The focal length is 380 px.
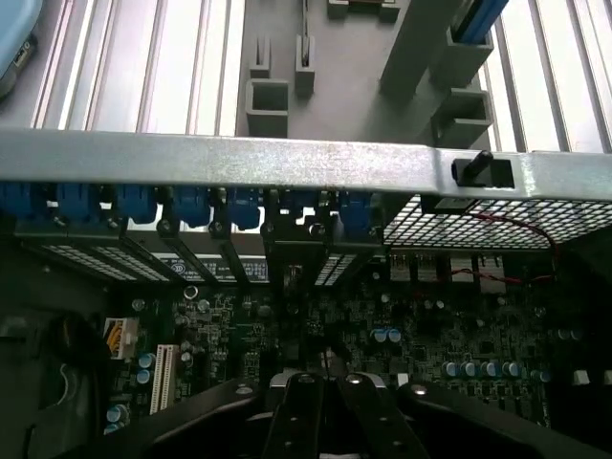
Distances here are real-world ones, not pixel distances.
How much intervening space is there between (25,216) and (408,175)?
138 millimetres

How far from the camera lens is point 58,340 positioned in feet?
0.572

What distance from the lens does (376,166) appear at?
0.114 m

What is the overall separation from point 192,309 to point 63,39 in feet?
0.881

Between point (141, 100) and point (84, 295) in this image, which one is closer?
point (84, 295)

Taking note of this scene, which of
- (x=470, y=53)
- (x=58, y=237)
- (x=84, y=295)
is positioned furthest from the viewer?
(x=470, y=53)

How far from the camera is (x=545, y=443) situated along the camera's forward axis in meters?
0.071

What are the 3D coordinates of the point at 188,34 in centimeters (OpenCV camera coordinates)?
(-10.4, -17.8, 33.3)

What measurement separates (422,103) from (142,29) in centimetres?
25.5

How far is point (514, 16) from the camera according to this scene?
1.203 ft

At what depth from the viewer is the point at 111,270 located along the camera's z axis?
0.202 m

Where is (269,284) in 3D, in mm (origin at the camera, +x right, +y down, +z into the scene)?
(-23, 33, 245)

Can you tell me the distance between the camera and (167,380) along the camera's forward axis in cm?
22.0

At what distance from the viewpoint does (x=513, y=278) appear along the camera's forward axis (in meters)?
0.258

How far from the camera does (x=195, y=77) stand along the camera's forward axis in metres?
0.320

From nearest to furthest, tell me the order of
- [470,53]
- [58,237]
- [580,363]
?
[58,237]
[580,363]
[470,53]

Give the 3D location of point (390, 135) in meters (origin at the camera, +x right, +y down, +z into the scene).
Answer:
(0.070, -0.081, 0.310)

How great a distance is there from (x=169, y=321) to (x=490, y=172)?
0.670ft

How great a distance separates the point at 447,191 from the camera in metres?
0.114

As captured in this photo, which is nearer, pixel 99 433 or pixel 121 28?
pixel 99 433

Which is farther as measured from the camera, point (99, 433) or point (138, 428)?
point (99, 433)

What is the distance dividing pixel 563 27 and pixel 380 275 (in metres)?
0.329

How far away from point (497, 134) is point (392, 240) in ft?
0.608
